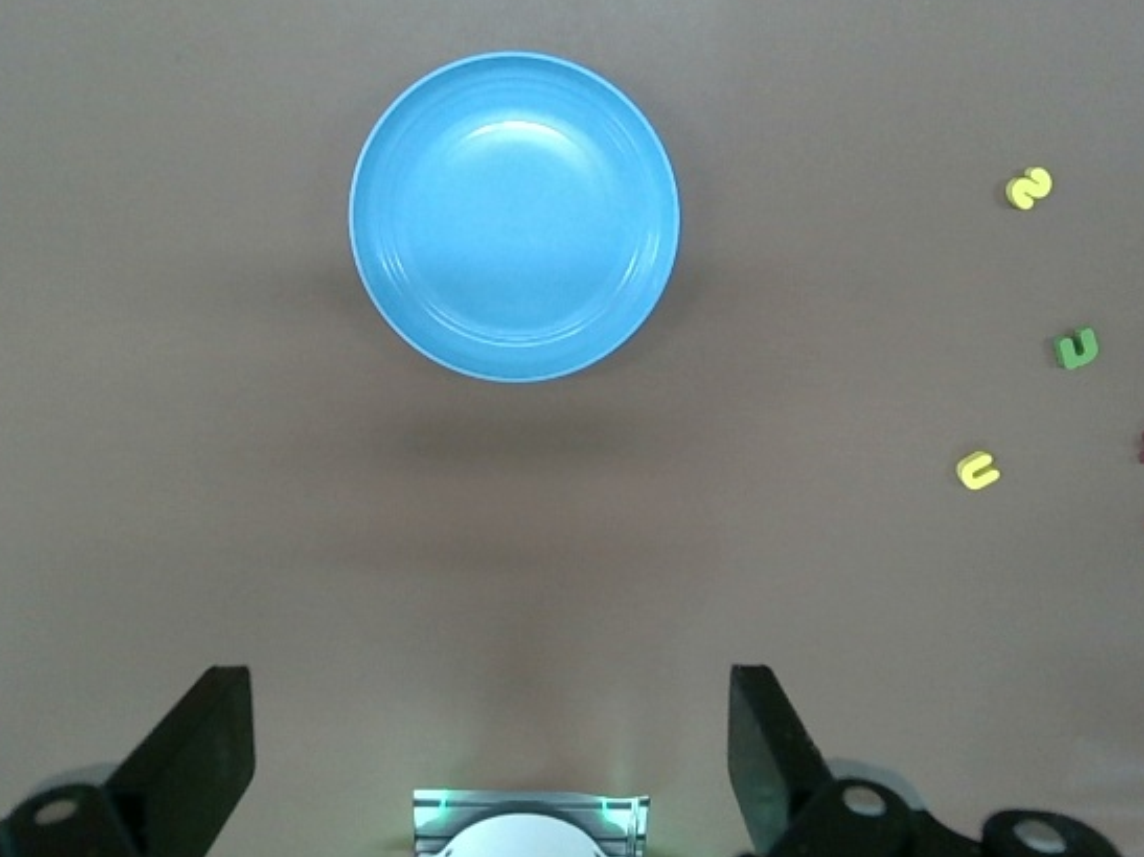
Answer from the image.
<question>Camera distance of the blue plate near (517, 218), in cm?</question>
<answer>Approximately 50.2 centimeters</answer>
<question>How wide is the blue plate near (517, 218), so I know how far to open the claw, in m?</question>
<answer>Approximately 0.198 meters</answer>
